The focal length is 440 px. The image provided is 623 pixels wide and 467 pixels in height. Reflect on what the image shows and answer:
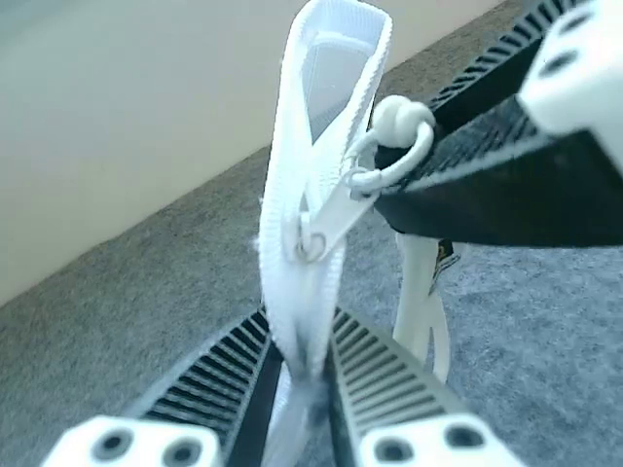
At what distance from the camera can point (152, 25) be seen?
413 mm

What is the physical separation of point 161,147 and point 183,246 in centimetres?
12.1

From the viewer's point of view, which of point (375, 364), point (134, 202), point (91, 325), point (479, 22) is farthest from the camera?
point (479, 22)

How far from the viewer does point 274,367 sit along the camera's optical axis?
0.115 m

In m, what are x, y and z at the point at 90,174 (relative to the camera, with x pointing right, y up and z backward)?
(-0.232, 0.061, -0.462)

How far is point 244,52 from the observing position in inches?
18.13

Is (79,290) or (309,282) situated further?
(79,290)

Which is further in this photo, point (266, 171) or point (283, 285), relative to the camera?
point (266, 171)

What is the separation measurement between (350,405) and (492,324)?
19.7 centimetres

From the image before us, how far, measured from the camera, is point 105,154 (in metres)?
0.458

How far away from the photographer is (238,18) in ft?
1.444

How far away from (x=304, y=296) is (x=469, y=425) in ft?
0.173

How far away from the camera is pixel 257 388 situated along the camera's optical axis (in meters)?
0.102

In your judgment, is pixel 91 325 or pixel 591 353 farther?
pixel 91 325

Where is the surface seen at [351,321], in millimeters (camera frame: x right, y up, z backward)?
(11, -24, -119)

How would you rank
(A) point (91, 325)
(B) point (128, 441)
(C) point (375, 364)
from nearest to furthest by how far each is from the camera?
(B) point (128, 441) < (C) point (375, 364) < (A) point (91, 325)

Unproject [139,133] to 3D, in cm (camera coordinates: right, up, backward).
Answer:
(-18.0, 10.3, -46.2)

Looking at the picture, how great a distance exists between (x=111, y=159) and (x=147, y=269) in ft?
0.422

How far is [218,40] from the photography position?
44.4 centimetres

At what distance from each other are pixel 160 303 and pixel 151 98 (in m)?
0.210

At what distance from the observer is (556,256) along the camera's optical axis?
0.280 metres

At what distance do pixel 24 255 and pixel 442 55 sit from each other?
0.532 m

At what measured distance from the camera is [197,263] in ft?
1.333
